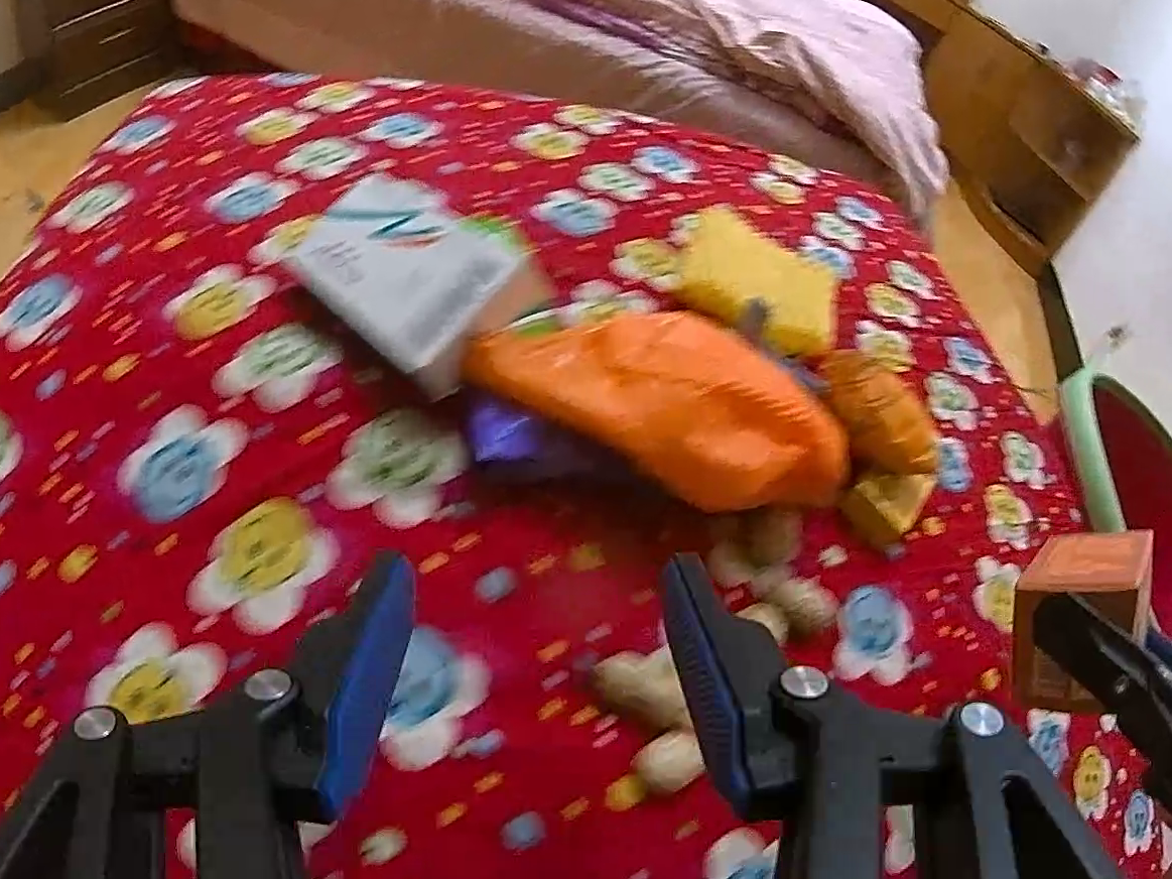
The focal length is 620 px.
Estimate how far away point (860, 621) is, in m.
0.192
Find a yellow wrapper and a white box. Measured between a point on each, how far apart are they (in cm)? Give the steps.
Yellow wrapper: pixel (756, 275), depth ~ 27.9 cm
White box: pixel (408, 275), depth ~ 20.0 cm
Gap in the image plane ~ 14.7 cm
Depth gap = 27.9 - 20.0 = 7.9 cm
Total distance = sqrt(gap in the image plane**2 + depth gap**2) = sqrt(14.7**2 + 7.9**2) = 16.7 cm
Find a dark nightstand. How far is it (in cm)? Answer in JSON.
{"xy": [91, 3], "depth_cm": 99.4}
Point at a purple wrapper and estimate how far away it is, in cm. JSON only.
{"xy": [514, 436], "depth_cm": 18.8}
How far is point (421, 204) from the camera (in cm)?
21.3
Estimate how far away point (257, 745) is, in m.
0.062
